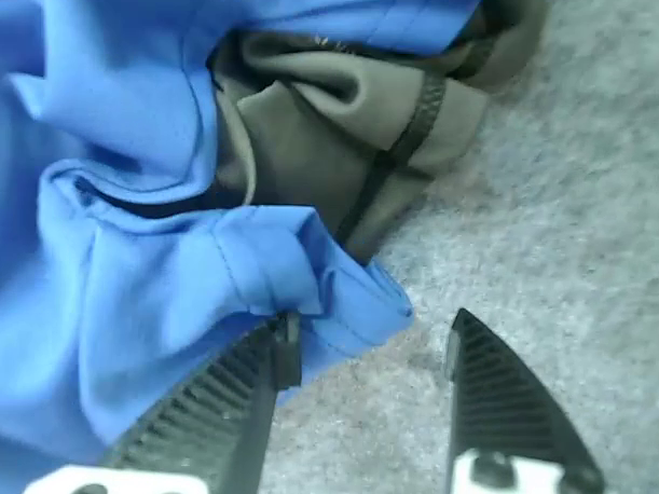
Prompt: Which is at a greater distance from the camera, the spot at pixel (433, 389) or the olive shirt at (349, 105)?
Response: The spot at pixel (433, 389)

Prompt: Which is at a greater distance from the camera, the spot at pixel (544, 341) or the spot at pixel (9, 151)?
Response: The spot at pixel (544, 341)

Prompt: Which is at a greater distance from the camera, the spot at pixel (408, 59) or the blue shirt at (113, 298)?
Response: The spot at pixel (408, 59)

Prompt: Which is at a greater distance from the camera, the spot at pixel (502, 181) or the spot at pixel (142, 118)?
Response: The spot at pixel (502, 181)

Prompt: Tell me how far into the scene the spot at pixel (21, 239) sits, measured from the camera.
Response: Roughly 10.4 cm

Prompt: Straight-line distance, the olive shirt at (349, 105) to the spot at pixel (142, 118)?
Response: Roughly 5.0 cm

